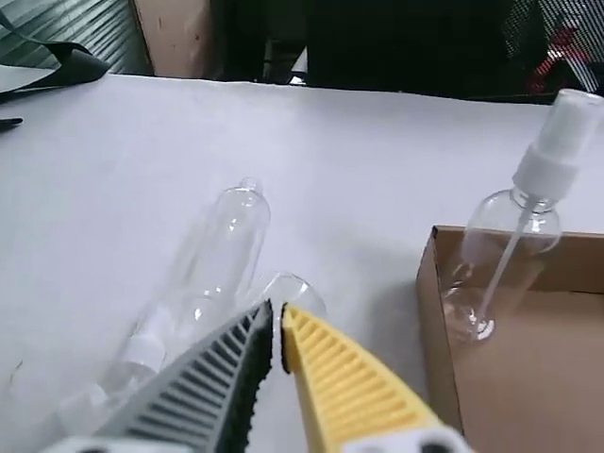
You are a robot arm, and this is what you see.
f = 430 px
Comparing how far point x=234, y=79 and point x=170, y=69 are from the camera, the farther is point x=234, y=79.
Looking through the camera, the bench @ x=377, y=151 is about 388 mm away.
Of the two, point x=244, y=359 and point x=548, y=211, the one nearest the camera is point x=244, y=359.
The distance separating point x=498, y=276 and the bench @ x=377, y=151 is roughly 199 mm.
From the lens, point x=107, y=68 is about 470 mm away.
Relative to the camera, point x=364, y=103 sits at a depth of 443 mm.
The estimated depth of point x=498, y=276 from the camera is 215 mm.
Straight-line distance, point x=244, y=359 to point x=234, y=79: 1606 mm.
